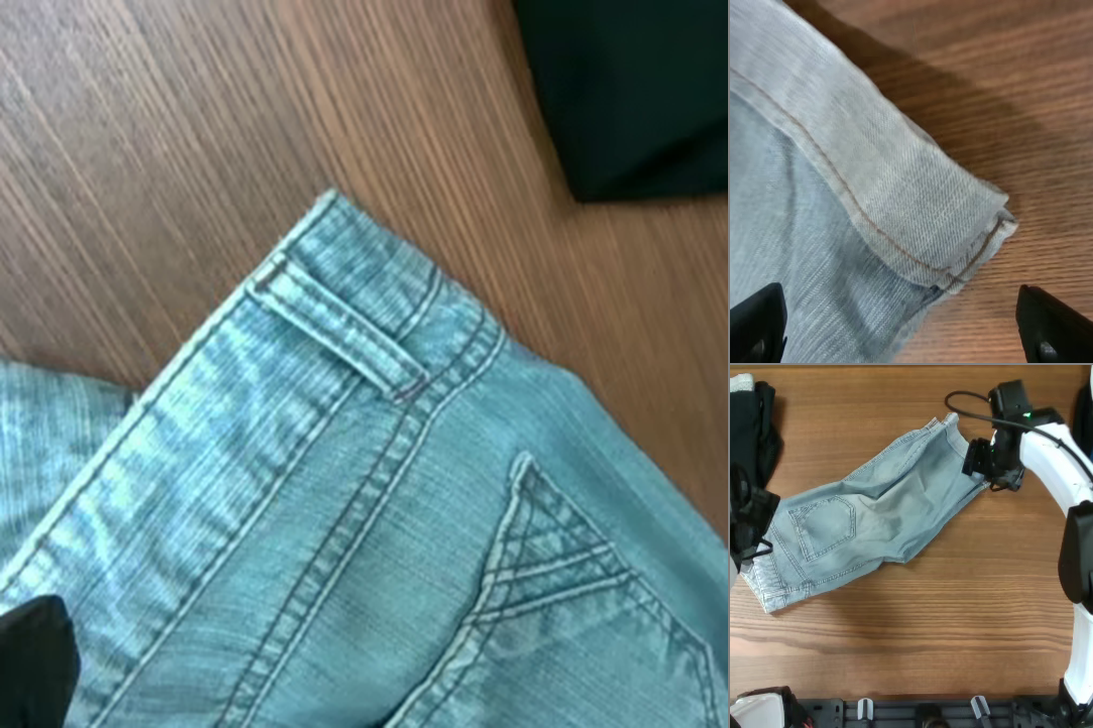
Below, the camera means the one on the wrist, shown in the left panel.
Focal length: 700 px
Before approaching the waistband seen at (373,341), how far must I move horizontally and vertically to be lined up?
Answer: Left by 0.4 in and up by 0.2 in
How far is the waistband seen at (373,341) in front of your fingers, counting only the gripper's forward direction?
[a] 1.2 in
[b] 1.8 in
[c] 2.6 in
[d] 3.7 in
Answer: [d]
